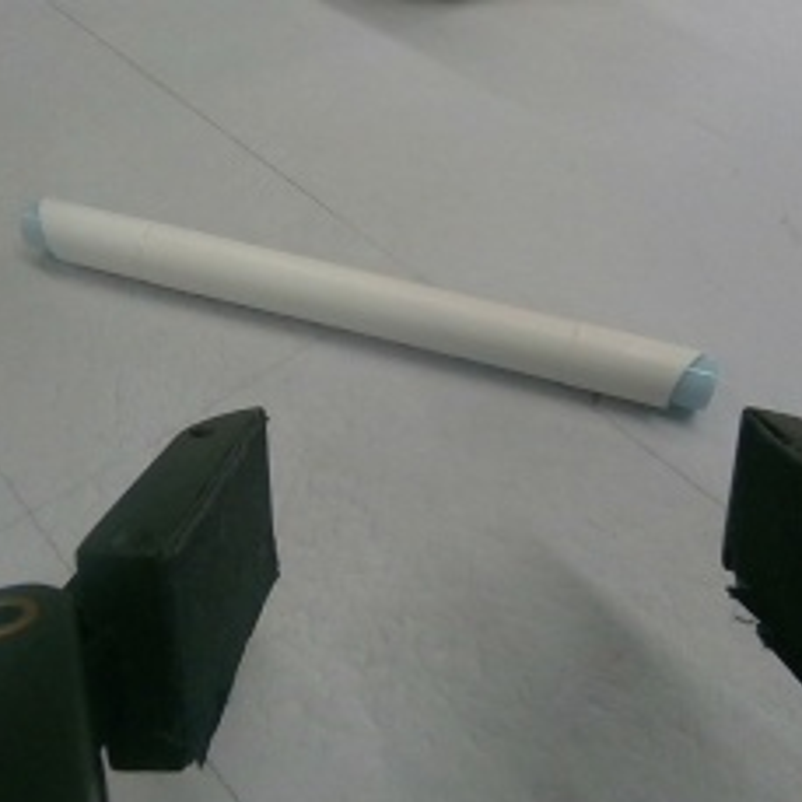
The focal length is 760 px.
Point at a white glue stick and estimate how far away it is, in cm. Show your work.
Pixel: (590, 358)
Opposite edges: (27, 224), (712, 386)
Size in the image = √((712 - 27)² + (386 - 224)²) = 704 px
True size ≈ 14.5 cm
Distance from the camera = focal length · true size / size in the image = 760 · 14.5 / 704 = 15.7 cm
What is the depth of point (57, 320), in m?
0.159
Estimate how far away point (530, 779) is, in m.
0.110
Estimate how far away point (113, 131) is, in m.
0.202
